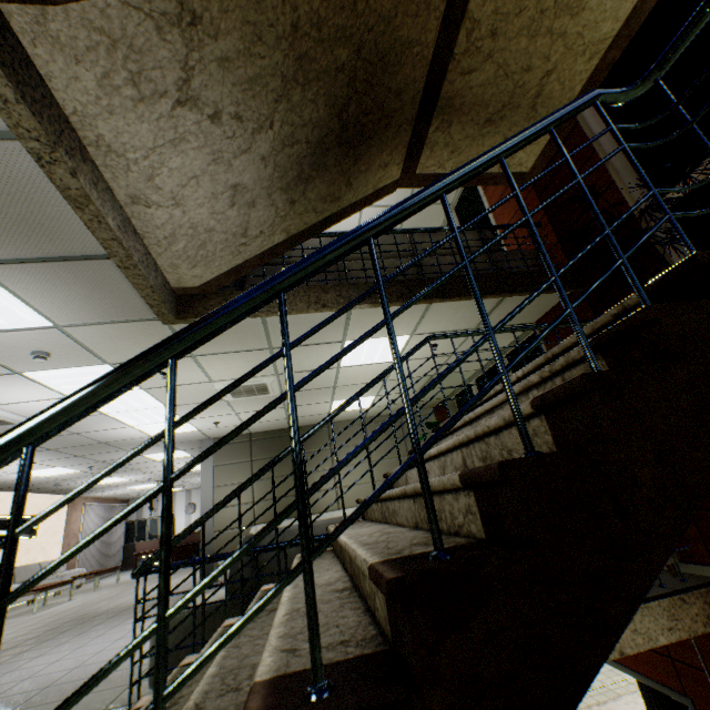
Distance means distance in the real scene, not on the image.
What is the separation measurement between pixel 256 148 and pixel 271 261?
5.56 ft

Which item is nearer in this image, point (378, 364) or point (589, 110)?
point (589, 110)

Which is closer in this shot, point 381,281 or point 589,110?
point 381,281

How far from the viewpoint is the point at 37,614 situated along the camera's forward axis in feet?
27.9

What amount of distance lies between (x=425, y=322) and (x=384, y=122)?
7.80 ft

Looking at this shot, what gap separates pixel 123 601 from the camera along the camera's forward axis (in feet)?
26.5

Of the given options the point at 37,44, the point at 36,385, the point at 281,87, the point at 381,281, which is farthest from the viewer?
the point at 36,385

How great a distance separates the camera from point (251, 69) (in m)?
2.42

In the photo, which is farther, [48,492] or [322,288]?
[48,492]

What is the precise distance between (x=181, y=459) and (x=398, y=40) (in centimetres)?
1151

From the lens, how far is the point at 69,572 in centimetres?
1232

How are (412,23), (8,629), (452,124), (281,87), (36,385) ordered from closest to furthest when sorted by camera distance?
1. (281,87)
2. (412,23)
3. (452,124)
4. (36,385)
5. (8,629)

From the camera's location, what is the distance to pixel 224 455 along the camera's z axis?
8.90m

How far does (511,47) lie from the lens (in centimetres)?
352

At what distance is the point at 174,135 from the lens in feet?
7.91

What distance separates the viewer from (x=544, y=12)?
330 centimetres

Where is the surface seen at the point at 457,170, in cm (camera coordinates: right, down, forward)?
(37, -66, 127)

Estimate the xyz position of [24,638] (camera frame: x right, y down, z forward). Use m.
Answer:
(-5.62, 4.83, 6.05)

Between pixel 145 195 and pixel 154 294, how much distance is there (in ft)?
2.97

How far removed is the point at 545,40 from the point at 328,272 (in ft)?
10.4

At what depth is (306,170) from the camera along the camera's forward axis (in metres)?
3.47

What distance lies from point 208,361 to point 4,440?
4.29 m

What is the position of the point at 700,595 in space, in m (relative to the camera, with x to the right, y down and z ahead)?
(3.08, 2.14, 3.16)
